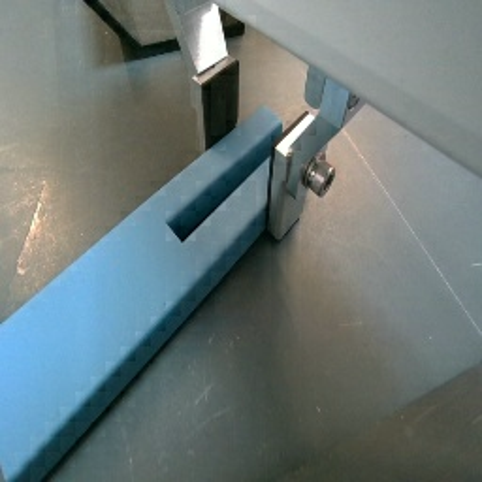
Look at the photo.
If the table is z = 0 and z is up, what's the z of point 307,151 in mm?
Roughly 38 mm.
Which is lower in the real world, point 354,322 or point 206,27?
Point 354,322.
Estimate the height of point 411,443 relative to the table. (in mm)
Roughly 16 mm.
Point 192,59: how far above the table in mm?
Roughly 45 mm.
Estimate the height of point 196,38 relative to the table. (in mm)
Roughly 50 mm.
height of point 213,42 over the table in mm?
Roughly 47 mm.
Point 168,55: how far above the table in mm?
Roughly 0 mm.
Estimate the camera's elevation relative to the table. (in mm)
Roughly 114 mm.
